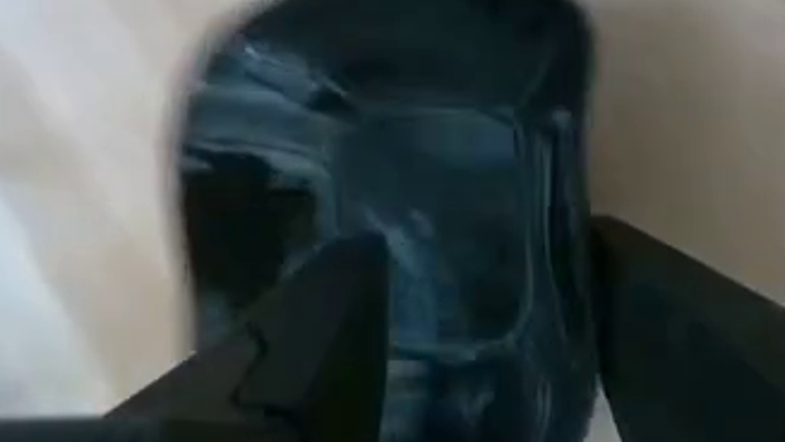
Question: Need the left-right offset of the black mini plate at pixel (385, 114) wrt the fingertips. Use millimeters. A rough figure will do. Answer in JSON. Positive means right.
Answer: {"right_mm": -13}

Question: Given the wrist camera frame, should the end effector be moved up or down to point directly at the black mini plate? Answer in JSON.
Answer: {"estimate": "up"}

